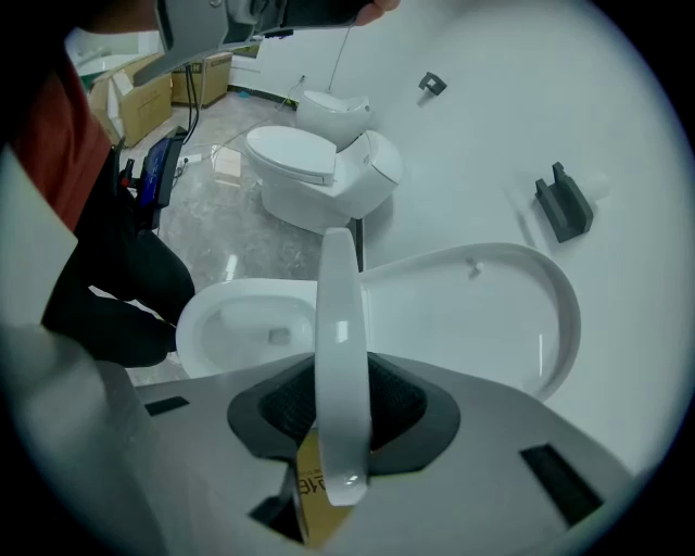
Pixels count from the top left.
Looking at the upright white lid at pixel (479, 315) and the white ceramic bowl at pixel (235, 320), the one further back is the white ceramic bowl.
